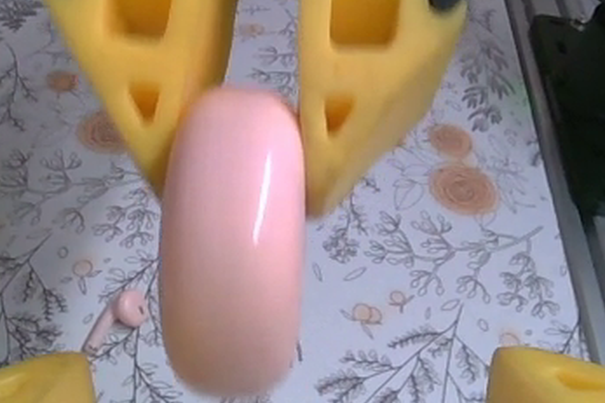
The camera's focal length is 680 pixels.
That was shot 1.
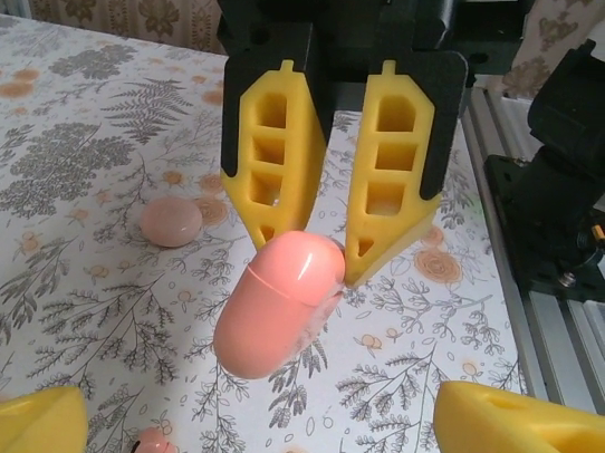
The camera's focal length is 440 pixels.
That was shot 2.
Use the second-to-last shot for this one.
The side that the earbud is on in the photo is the left.
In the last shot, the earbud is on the left.
